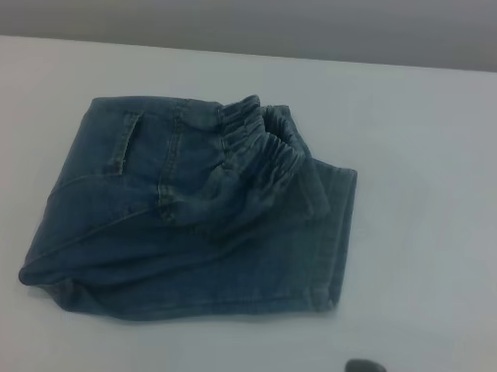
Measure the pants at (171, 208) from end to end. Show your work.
Real size ≈ 28.6 cm
Edge pixels: (45, 208), (353, 208)
Size in the image = 353 - 45 = 308 px
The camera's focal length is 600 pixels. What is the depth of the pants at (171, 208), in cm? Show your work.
Distance from the camera = focal length × real size / size in the image = 600 × 28.6 / 308 = 55.7 cm
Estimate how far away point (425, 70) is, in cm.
73.4
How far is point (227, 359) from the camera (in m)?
0.490
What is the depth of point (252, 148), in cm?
49.9
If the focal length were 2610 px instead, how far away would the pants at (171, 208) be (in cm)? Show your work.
Distance from the camera = focal length × real size / size in the image = 2610 × 28.6 / 308 = 242.4 cm
